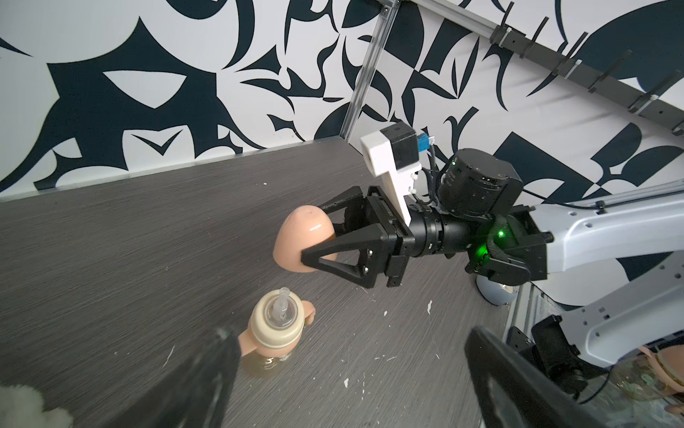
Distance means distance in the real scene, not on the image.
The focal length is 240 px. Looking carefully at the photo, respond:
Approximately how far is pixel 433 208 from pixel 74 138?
57.7 cm

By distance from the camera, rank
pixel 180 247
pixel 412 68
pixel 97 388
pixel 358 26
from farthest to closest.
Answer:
pixel 412 68 > pixel 358 26 > pixel 180 247 > pixel 97 388

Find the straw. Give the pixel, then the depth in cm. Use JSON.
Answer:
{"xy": [283, 296], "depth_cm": 26.4}

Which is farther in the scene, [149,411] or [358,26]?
[358,26]

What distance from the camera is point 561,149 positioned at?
574 millimetres

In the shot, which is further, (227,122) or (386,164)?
(227,122)

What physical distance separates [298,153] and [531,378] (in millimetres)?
730

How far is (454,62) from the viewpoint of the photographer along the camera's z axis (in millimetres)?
670

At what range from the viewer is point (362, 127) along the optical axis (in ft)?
3.088

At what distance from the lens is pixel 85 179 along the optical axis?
0.440 meters

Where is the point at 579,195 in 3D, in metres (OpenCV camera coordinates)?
(0.556, -0.023, 0.575)

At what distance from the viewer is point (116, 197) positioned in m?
0.424

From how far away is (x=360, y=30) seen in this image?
2.319ft

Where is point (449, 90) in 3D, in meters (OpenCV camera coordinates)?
(0.294, -0.315, 0.697)

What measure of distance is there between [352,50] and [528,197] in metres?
0.643

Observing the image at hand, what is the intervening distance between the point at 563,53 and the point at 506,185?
507 millimetres

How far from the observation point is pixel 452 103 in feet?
2.308

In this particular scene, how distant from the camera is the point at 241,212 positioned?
0.504 m
